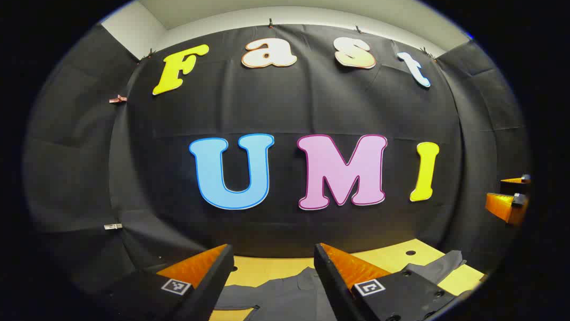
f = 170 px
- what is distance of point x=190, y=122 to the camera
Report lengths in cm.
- I'd say 60.0 centimeters.
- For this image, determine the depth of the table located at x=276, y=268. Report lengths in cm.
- Around 60.2 centimeters.
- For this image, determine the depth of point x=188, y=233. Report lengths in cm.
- Roughly 65.0 centimeters from the viewpoint.
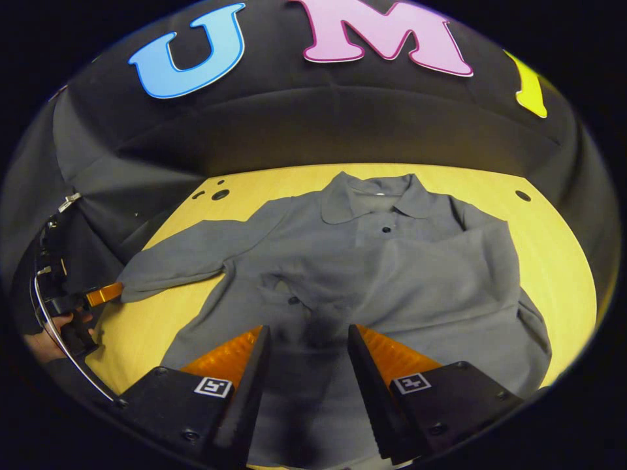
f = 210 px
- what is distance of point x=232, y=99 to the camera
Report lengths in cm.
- I'd say 36.2 centimeters.
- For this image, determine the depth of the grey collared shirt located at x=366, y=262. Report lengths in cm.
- Around 28.0 centimeters.
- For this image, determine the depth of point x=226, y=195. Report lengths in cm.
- Roughly 53.7 centimeters from the viewpoint.
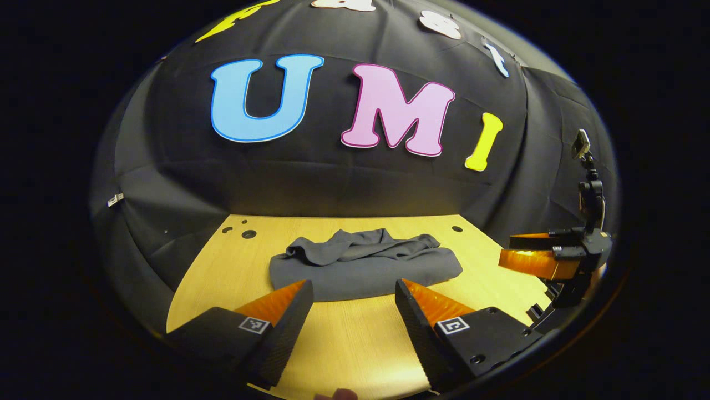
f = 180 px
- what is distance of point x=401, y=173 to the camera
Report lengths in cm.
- I'd say 60.3 centimeters.
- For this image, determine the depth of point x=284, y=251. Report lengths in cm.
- Around 47.5 centimeters.
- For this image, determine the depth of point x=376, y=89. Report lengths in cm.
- Roughly 40.6 centimeters from the viewpoint.
